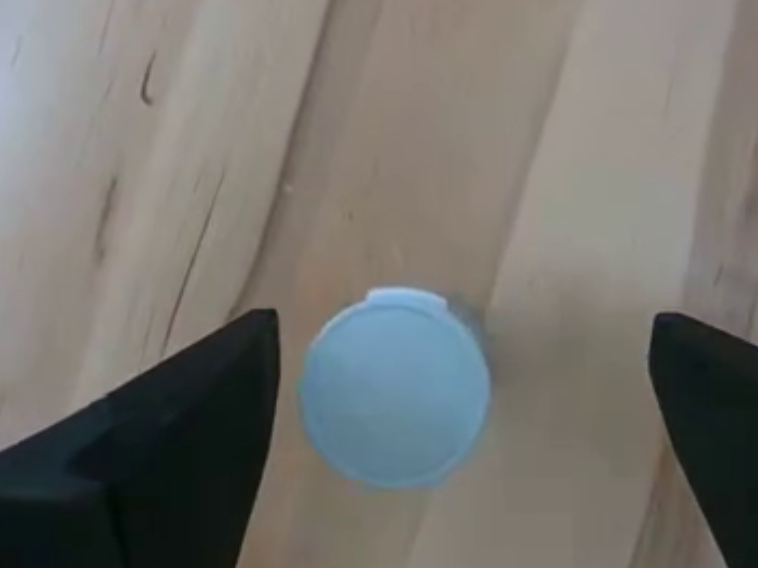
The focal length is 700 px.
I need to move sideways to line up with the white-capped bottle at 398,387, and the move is 1.1 centimeters to the left.
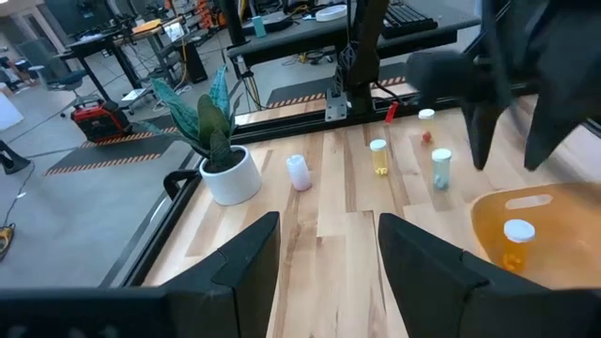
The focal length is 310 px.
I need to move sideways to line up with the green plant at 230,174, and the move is 13.9 centimeters to the left.
